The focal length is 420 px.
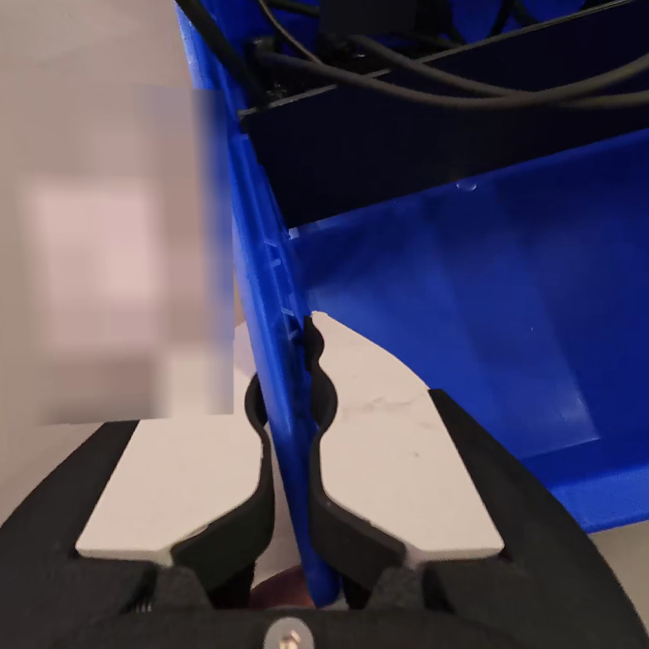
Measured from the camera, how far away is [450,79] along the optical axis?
0.128m

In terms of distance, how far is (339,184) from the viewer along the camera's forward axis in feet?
0.609

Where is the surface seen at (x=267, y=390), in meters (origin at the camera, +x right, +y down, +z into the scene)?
(-0.014, 0.015, 0.095)

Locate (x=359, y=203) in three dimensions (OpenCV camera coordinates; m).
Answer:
(0.014, -0.056, 0.204)

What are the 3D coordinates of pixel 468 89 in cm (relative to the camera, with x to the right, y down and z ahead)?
(3.9, -6.6, 12.8)

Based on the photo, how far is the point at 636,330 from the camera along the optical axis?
0.629 feet

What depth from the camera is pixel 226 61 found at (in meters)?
0.118

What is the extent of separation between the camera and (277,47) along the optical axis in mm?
170

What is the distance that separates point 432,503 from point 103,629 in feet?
0.165

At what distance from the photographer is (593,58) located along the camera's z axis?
0.540 ft

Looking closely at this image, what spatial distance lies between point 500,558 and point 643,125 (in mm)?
220

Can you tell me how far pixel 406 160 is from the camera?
0.182 metres

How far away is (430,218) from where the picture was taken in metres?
0.210

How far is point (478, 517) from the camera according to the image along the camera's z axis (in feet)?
0.222
